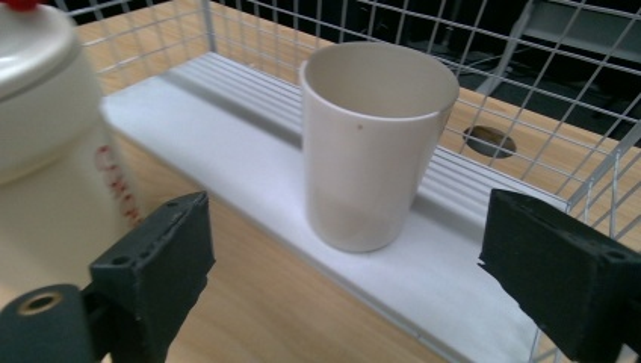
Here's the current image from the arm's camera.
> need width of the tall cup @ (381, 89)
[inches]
2.4 in
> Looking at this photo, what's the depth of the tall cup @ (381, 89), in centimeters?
18.8 cm
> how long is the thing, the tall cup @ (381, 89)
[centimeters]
11.2 cm
